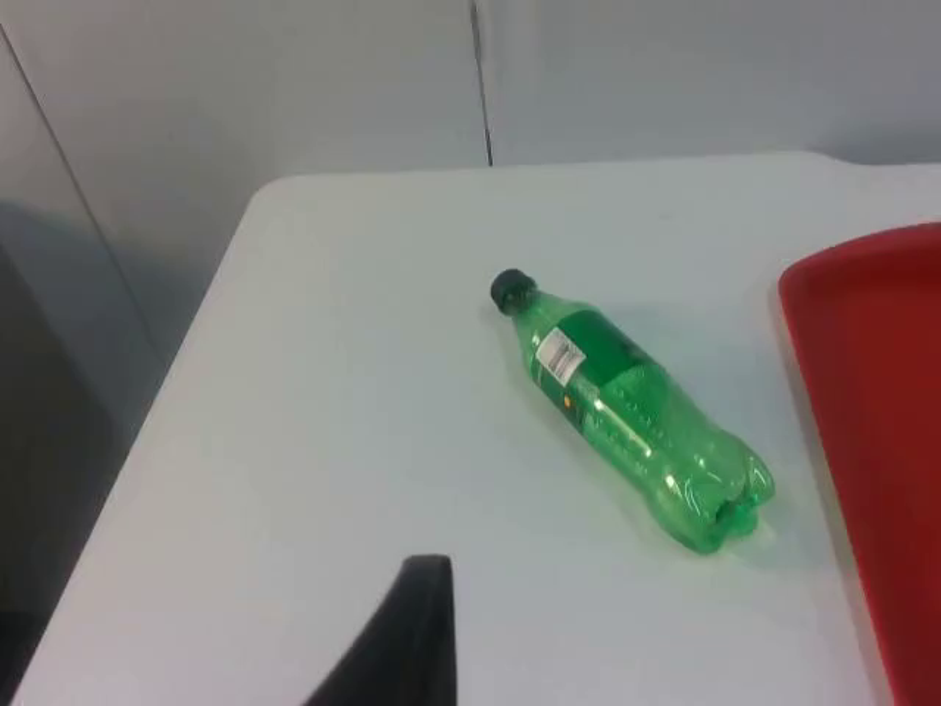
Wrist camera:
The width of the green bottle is 6 centimeters.
